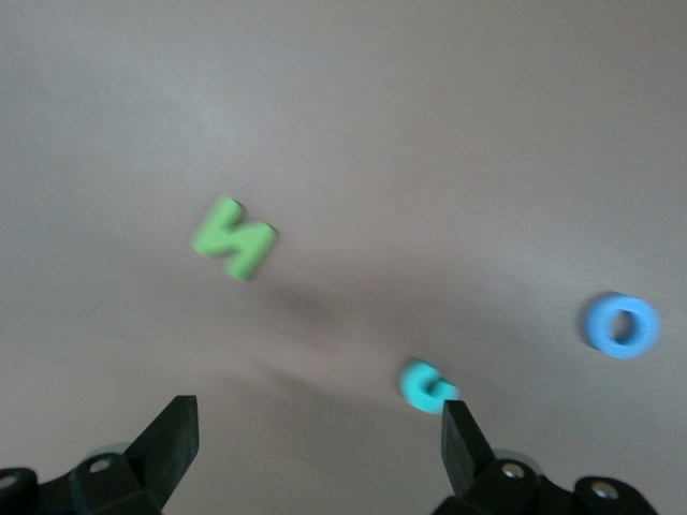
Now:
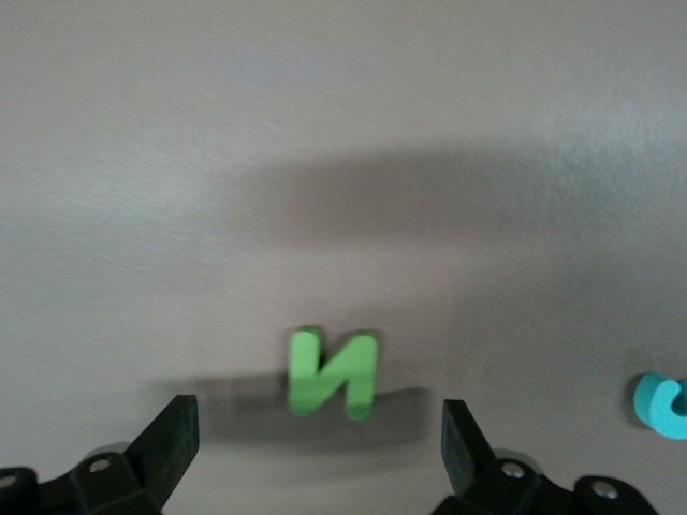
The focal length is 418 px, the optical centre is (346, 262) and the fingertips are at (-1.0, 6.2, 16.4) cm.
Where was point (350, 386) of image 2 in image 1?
[242, 255]
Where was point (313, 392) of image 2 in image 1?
[213, 241]
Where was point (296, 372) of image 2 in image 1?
[209, 221]
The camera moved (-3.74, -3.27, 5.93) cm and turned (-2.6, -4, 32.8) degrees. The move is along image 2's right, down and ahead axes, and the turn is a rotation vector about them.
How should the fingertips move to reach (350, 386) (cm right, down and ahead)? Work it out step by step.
Same point in image 1: (242, 255)
Lens distortion: small
Without the rotation = (242, 255) rotated by (2.6, 4, -32.8) degrees = (278, 286)
Shift in y = 286 - 386 = -100 px
Pixels from centre = 286 - 262 = 24 px
Depth = (focal length × move down - pixels from centre × move ahead) / shift = (418 × (-3.27) - 24 × 5.93) / (-100) = (-1366.86 - 142.32) / (-100) = -1509.18 / (-100) = 15.1 cm
Right of the camera = (x - centre x) × depth / focal length = (350 - 346) × 15.1 / 418 = 0.1 cm
Down from the camera = (y - centre y) × depth / focal length = (386 - 262) × 15.1 / 418 = 4.5 cm
From the fingertips = (right, down, depth) - fingertips = (0.1, 4.5, 15.1) - (-1.0, 6.2, 16.4) = (1.1, -1.7, -1.3) cm
Between the fingers? maybe
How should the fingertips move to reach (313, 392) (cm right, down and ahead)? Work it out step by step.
Same point in image 1: (213, 241)
Lens distortion: small
Without the rotation = (213, 241) rotated by (2.6, 4, -32.8) degrees = (247, 290)
Shift in y = 290 - 392 = -102 px
Pixels from centre = 290 - 262 = 28 px
Depth = (focal length × move down - pixels from centre × move ahead) / shift = (418 × (-3.27) - 28 × 5.93) / (-102) = (-1366.86 - 166.04) / (-102) = -1532.9 / (-102) = 15.0 cm
Right of the camera = (x - centre x) × depth / focal length = (313 - 346) × 15.0 / 418 = -1.2 cm
Down from the camera = (y - centre y) × depth / focal length = (392 - 262) × 15.0 / 418 = 4.7 cm
From the fingertips = (right, down, depth) - fingertips = (-1.2, 4.7, 15.0) - (-1.0, 6.2, 16.4) = (-0.2, -1.5, -1.4) cm
Between the fingers? maybe
